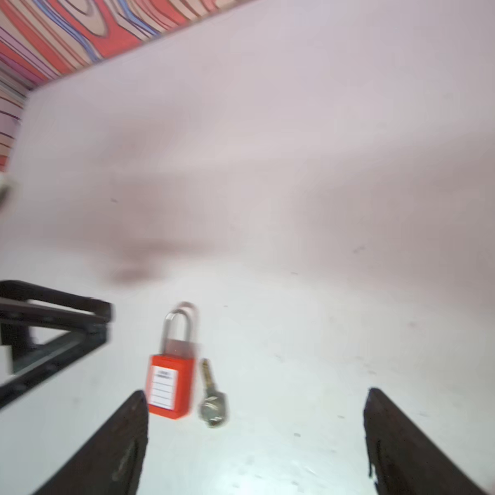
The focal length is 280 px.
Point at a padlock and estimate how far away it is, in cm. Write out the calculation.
Position in the image: (170, 375)
Edge pixels: (151, 357), (194, 362)
Span in pixels = √((194 − 151)² + (362 − 357)²) = 43 px
Actual span ≈ 4.0 cm
Depth = focal length × actual span ÷ span in pixels = 280 × 4.0 ÷ 43 = 26.0 cm
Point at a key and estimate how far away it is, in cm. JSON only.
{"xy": [214, 404], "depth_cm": 24.3}
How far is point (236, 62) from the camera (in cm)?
33.6
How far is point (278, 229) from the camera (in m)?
0.259
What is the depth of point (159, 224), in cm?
32.5
